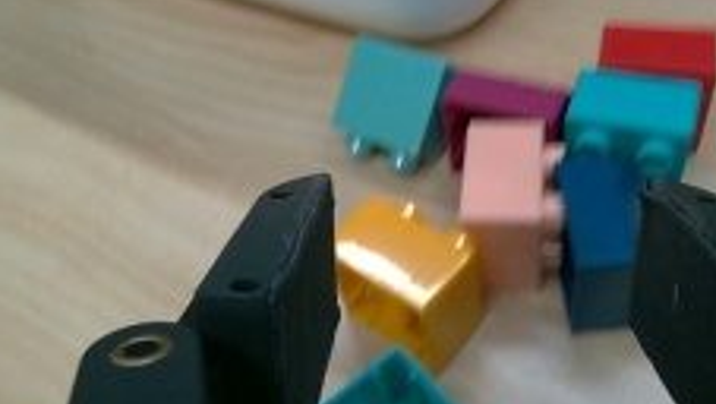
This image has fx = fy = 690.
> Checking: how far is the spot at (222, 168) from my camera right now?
22.9 cm
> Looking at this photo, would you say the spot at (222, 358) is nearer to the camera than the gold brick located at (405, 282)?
yes
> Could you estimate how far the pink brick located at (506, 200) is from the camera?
15.9 cm
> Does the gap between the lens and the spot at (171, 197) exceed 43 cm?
no
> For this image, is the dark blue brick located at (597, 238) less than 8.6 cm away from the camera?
no
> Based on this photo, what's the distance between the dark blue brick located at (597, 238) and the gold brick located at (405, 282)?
4.4 cm
